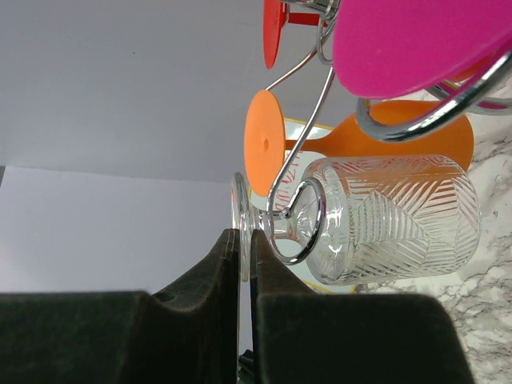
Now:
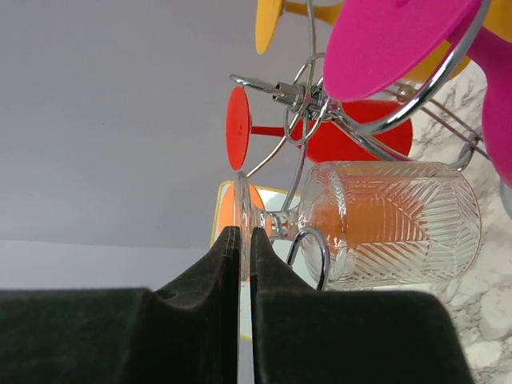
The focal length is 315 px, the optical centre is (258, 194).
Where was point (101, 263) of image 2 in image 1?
[147, 193]
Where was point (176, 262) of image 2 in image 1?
[218, 194]
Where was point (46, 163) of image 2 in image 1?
[83, 94]
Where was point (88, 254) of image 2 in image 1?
[135, 183]
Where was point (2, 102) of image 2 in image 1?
[28, 27]
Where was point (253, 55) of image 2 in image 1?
out of view
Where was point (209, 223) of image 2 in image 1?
hidden
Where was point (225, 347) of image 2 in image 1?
on the gripper
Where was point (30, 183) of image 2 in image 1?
[72, 115]
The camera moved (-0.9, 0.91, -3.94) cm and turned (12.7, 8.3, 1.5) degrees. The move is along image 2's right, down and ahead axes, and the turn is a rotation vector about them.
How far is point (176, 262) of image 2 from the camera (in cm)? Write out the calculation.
Match in image 1: (218, 194)
Lens distortion: small
Corrected for the turn = (218, 194) rotated by (-12.7, -8.3, -1.5) degrees = (170, 268)
Parallax in x = 170 - 176 = -6 px, too small to triangulate
Estimated depth ≈ 104.8 cm
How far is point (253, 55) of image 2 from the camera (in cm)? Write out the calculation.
Match in image 1: out of view, so can't triangulate
Estimated depth ≈ 49.1 cm
